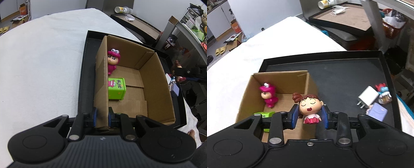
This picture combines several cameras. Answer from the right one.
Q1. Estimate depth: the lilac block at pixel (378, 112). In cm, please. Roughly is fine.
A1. 23

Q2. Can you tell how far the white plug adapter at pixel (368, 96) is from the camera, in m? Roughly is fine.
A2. 0.27

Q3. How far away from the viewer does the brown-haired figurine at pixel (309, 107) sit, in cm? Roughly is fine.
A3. 13

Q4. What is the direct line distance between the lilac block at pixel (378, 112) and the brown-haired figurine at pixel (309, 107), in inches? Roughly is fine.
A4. 7

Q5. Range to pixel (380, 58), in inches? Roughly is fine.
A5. 13

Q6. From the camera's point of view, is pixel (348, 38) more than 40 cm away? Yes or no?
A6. yes

